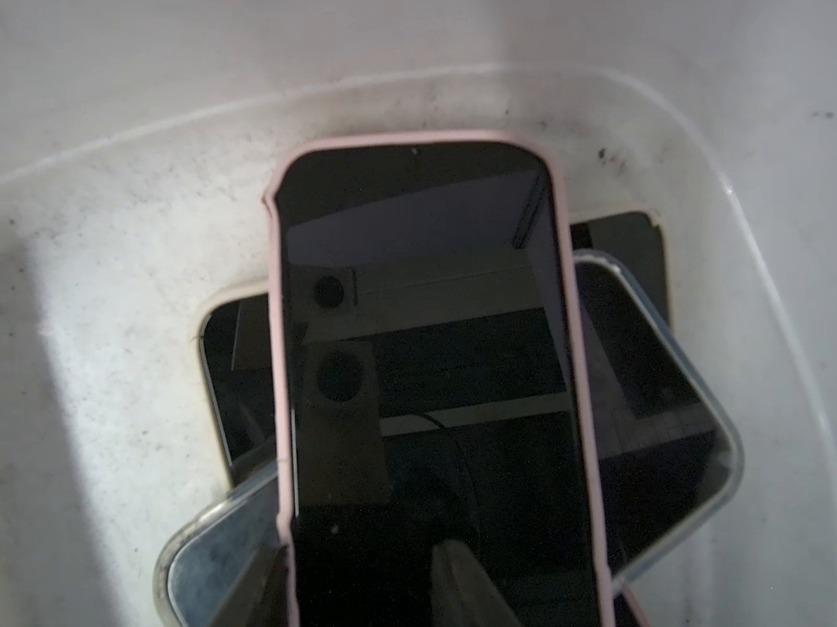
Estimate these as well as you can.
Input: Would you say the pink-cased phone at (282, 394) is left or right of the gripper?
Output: From what I can see, left.
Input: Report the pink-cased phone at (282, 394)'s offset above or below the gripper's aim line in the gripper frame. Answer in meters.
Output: You'd move 0.029 meters up.
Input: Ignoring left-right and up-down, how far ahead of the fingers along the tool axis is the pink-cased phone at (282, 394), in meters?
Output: I'd say 0.023 meters.
